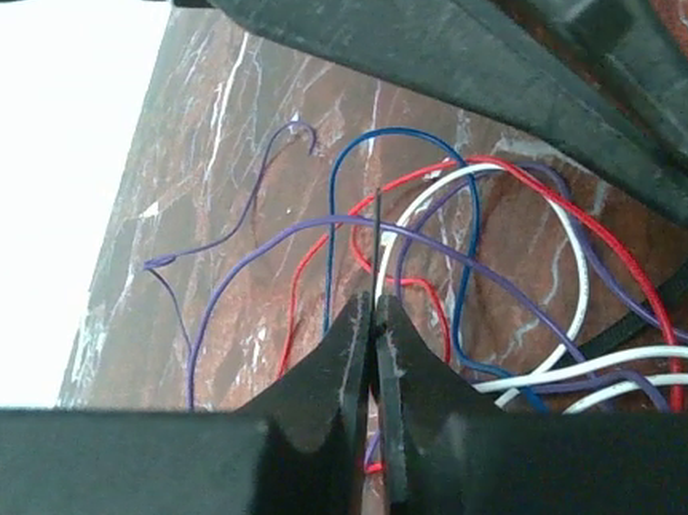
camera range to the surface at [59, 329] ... 0.617m
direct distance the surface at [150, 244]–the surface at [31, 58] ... 0.287m
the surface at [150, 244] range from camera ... 0.466m
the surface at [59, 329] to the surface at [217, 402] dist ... 0.389m
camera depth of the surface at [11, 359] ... 0.598m
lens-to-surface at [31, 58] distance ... 0.612m
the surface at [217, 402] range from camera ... 0.293m
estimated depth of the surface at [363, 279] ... 0.219m
